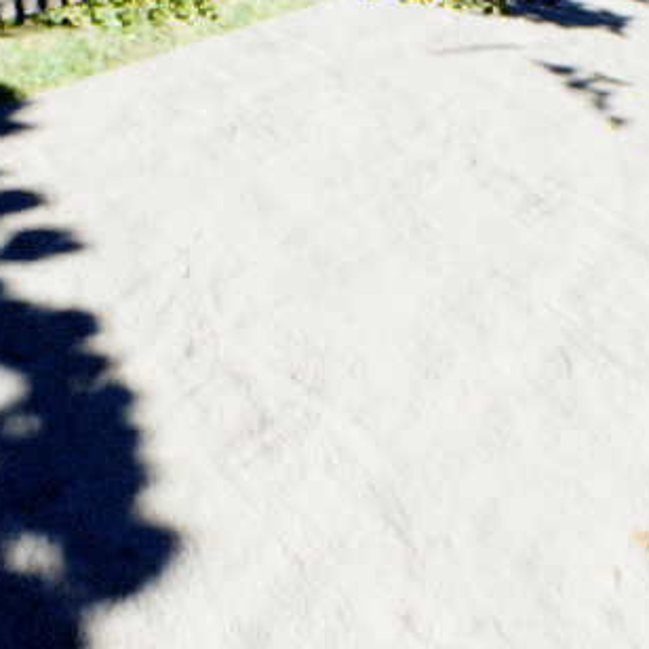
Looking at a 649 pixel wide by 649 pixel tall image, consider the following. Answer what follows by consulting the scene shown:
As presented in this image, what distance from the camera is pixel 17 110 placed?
4.17m

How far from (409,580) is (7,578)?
145 cm

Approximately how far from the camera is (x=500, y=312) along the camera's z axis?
3.68 m

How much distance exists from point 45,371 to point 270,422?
1.02 m

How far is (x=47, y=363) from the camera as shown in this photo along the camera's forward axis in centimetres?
300

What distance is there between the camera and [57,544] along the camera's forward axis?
253cm

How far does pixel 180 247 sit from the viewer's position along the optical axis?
3.61 meters

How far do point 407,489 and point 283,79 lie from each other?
3.32 meters

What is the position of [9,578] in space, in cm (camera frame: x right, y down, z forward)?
(-111, 87, 243)

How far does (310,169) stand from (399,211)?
2.10 ft

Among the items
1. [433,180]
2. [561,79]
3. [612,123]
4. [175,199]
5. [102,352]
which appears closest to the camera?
[102,352]

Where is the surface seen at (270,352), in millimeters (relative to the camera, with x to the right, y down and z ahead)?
(-264, 116, 3251)

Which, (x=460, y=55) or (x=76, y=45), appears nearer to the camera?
(x=76, y=45)

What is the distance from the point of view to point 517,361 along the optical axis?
3476 mm

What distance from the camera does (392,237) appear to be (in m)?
3.94

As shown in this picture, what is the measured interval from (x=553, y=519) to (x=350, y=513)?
0.85 meters

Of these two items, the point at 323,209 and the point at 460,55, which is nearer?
the point at 323,209

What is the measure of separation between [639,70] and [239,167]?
404cm

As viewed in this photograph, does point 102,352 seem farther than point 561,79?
No

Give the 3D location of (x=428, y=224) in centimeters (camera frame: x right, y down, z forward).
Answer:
(62, -63, 407)

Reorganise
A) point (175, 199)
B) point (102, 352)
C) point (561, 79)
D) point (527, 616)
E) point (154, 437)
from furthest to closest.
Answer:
point (561, 79) → point (175, 199) → point (102, 352) → point (154, 437) → point (527, 616)

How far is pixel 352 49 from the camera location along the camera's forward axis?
5426mm

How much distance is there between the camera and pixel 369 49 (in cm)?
547
